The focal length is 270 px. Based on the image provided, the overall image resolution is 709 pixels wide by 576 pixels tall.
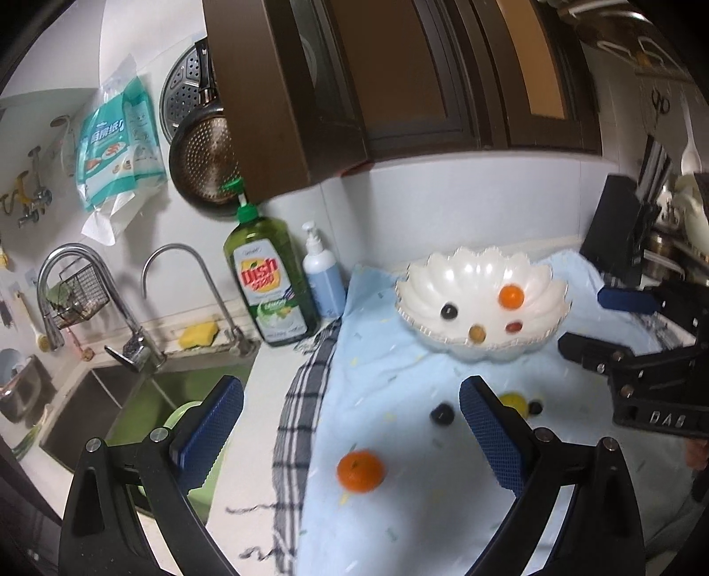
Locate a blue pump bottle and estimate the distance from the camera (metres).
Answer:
(323, 279), 0.456 metres

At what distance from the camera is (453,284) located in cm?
48.5

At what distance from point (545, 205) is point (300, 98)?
0.545 metres

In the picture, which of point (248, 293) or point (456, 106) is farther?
point (456, 106)

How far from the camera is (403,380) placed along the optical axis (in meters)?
0.343

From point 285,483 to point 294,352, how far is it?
241mm

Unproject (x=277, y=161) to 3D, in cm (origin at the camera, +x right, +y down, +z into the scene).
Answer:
(-5.5, -10.5, 17.8)

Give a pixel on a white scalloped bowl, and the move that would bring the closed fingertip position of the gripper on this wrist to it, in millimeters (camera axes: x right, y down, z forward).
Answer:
[412, 288], offset (104, -58, 328)

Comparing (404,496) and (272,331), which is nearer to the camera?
(404,496)

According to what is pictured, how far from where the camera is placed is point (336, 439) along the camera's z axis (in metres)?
0.288

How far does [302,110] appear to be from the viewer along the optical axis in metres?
0.169

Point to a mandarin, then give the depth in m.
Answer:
[360, 470], 0.223 m

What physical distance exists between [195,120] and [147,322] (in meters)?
0.531

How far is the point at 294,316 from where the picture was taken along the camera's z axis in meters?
0.450

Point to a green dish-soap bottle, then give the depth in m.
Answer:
[268, 288], 0.414 m

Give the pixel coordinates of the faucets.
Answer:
[207, 281]

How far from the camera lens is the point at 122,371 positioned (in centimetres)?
55.0

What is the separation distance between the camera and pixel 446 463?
23.4 centimetres

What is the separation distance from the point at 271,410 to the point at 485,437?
0.331 metres

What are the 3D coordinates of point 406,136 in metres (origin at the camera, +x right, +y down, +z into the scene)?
(0.124, -0.374, 0.526)

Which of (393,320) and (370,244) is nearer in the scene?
(393,320)

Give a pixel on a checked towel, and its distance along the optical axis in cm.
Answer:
[301, 421], 32.5 cm

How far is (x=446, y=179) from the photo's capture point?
0.438 m
